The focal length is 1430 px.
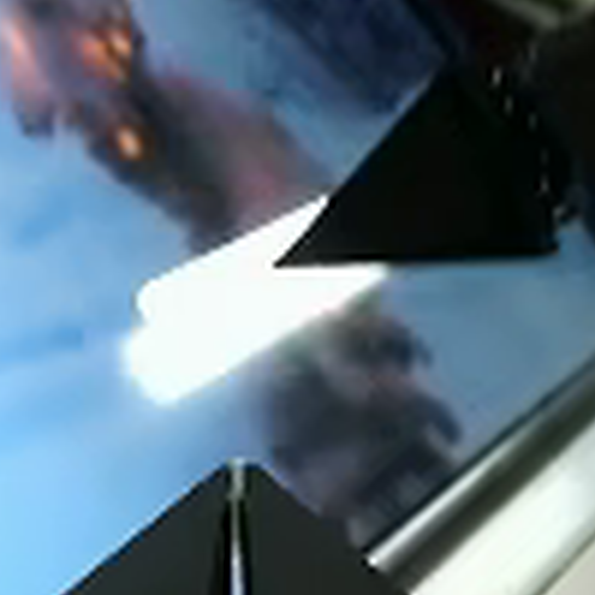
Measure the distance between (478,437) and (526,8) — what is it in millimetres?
289

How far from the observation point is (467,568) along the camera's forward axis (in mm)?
636

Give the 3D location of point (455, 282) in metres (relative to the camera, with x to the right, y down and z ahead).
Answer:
(0.081, -0.008, 0.744)

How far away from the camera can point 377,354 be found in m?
0.679

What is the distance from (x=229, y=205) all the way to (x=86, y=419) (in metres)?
0.155

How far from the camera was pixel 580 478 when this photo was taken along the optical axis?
28.38 inches

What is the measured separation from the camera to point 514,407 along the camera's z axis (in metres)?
0.728

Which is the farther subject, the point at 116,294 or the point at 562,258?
the point at 562,258

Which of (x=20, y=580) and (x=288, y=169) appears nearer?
(x=20, y=580)

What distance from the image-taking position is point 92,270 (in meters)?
0.592

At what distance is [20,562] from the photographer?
501mm

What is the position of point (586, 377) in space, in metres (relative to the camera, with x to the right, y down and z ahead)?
(0.155, 0.043, 0.778)

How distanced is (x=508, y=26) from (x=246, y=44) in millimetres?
203

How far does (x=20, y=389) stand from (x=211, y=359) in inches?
3.92

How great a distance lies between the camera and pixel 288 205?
691mm

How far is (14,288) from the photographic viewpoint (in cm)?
56.1

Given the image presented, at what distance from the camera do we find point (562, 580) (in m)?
0.675

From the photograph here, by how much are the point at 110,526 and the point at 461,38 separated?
44.5 centimetres

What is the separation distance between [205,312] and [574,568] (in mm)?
219

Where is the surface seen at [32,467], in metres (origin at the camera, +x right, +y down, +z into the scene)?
(-0.098, 0.063, 0.523)
